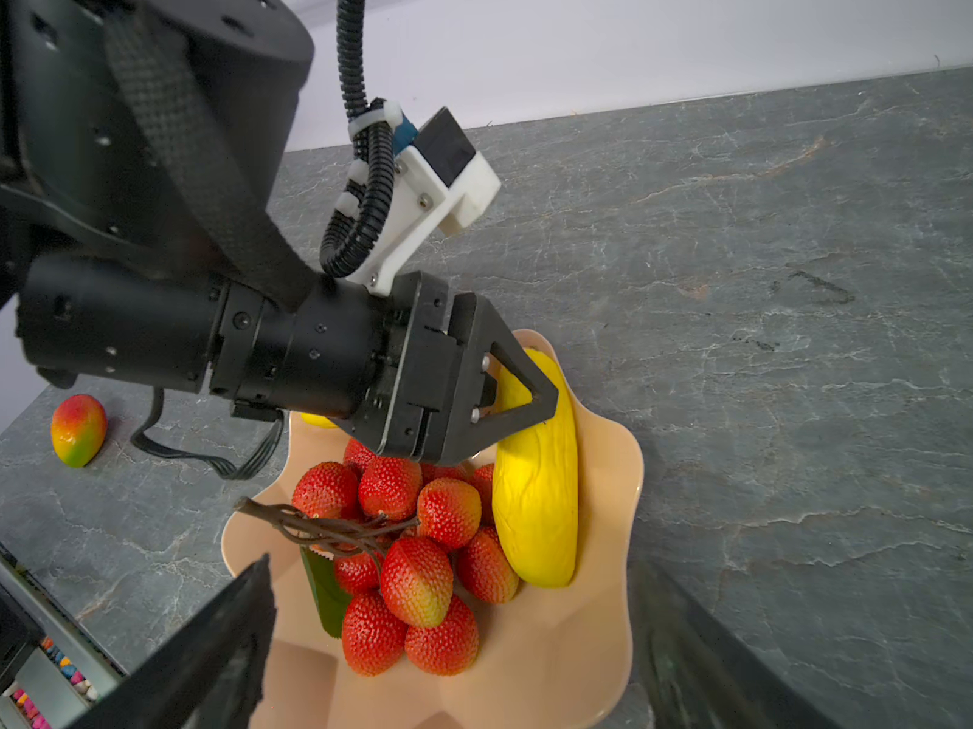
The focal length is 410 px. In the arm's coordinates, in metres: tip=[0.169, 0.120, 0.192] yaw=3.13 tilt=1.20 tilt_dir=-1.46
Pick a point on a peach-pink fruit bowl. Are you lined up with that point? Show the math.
Peach-pink fruit bowl: at (556, 663)
Where the gripper would land if it went straight down: (539, 659)
Error right in the image ≈ 0.008 m
Error up in the image ≈ -0.003 m
Image right, in the arm's axes = (cos(yaw), sin(yaw)) = (cos(3.13), sin(3.13)) = (-1.000, 0.012)
Image up, in the arm's axes = (-sin(yaw), cos(yaw)) = (-0.012, -1.000)
Move = error right × image right + error up × image up = 0.008 × (-1.000, 0.012) + (-0.003) × (-0.012, -1.000) = (-0.008, 0.003) m
Goal = tip + move = (0.169, 0.120) + (-0.008, 0.003) = (0.161, 0.123) m
Distance to move = √((-0.008)² + 0.003²) = 0.009 m
Lined up (within 0.02 m)? 0.009 < 0.02, so yes
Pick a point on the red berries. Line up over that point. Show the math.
Red berries: at (416, 536)
Where the gripper would land if it went straight down: (539, 659)
Error right in the image ≈ -0.052 m
Error up in the image ≈ 0.048 m
Image right, in the arm's axes = (cos(yaw), sin(yaw)) = (cos(3.13), sin(3.13)) = (-1.000, 0.012)
Image up, in the arm's axes = (-sin(yaw), cos(yaw)) = (-0.012, -1.000)
Move = error right × image right + error up × image up = -0.052 × (-1.000, 0.012) + 0.048 × (-0.012, -1.000) = (0.051, -0.049) m
Goal = tip + move = (0.169, 0.120) + (0.051, -0.049) = (0.220, 0.071) m
Distance to move = √(0.051² + (-0.049)²) = 0.071 m
Lined up before the move (within 0.02 m)? 0.071 ≥ 0.02, so no
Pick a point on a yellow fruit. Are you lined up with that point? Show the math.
Yellow fruit: at (536, 499)
Where the gripper would land if it went straight down: (539, 659)
Error right in the image ≈ 0.013 m
Error up in the image ≈ 0.058 m
Image right, in the arm's axes = (cos(yaw), sin(yaw)) = (cos(3.13), sin(3.13)) = (-1.000, 0.012)
Image up, in the arm's axes = (-sin(yaw), cos(yaw)) = (-0.012, -1.000)
Move = error right × image right + error up × image up = 0.013 × (-1.000, 0.012) + 0.058 × (-0.012, -1.000) = (-0.014, -0.058) m
Goal = tip + move = (0.169, 0.120) + (-0.014, -0.058) = (0.155, 0.062) m
Distance to move = √((-0.014)² + (-0.058)²) = 0.060 m
Lined up (within 0.02 m)? 0.060 ≥ 0.02, so no
